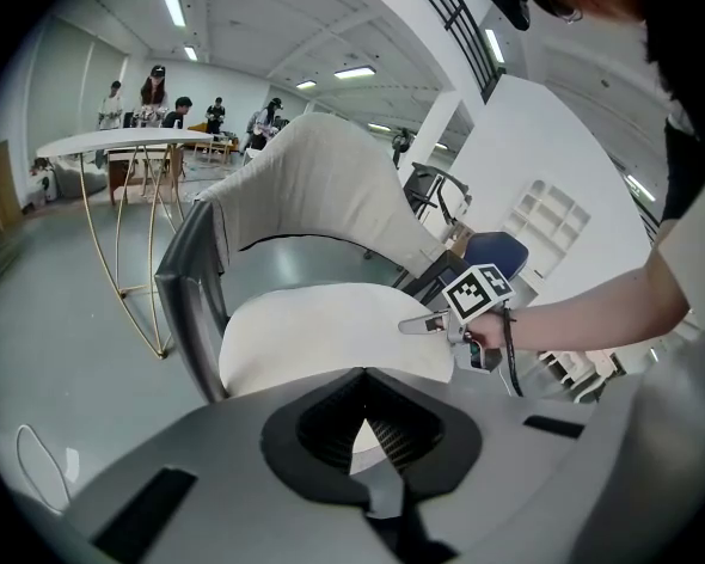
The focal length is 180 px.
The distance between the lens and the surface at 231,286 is 31.7 inches.
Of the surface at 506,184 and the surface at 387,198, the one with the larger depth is the surface at 506,184.
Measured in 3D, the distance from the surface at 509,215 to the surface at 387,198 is 109.2 inches.
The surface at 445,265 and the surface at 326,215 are 12.1 inches apart.
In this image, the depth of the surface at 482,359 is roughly 8.9 inches.
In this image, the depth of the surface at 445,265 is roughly 16.2 inches.
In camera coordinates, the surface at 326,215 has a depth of 15.7 inches.
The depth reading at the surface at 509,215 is 78.0 inches.
